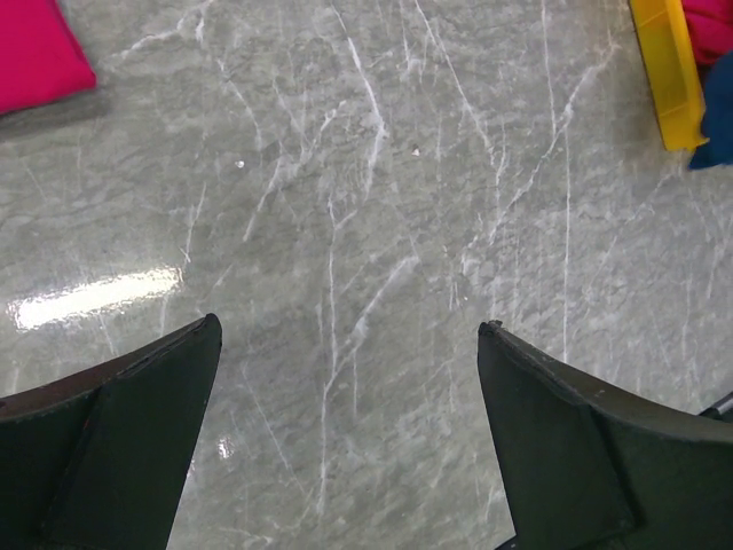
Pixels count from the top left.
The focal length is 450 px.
(1) Find the distance between the surface at column 477, row 421 and the camera.
(A) 75.2 cm
(B) 46.0 cm
Solution: (B) 46.0 cm
(2) What's the z-distance of the surface at column 723, row 188 from the camera?
(A) 416.1 cm
(B) 122.6 cm
(C) 225.9 cm
(D) 66.6 cm
Solution: (D) 66.6 cm
(3) Compare the depth of the surface at column 420, row 395 and the surface at column 102, row 149. Which is farther?
(A) the surface at column 102, row 149
(B) the surface at column 420, row 395
Solution: (B) the surface at column 420, row 395
